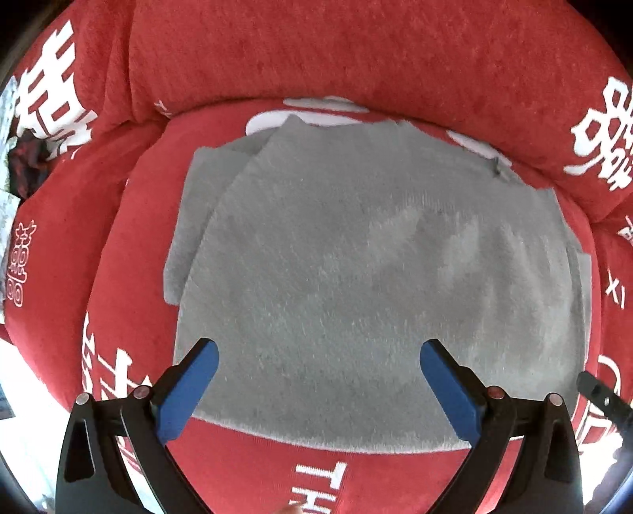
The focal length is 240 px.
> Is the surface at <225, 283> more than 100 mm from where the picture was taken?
Yes
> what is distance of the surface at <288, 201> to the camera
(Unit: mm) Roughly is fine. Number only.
191
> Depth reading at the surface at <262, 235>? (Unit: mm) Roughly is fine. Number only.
182
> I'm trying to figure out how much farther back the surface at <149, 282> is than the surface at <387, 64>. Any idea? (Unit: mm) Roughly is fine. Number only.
40
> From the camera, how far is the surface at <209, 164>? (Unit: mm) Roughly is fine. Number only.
201
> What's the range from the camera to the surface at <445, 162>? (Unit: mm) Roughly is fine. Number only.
217
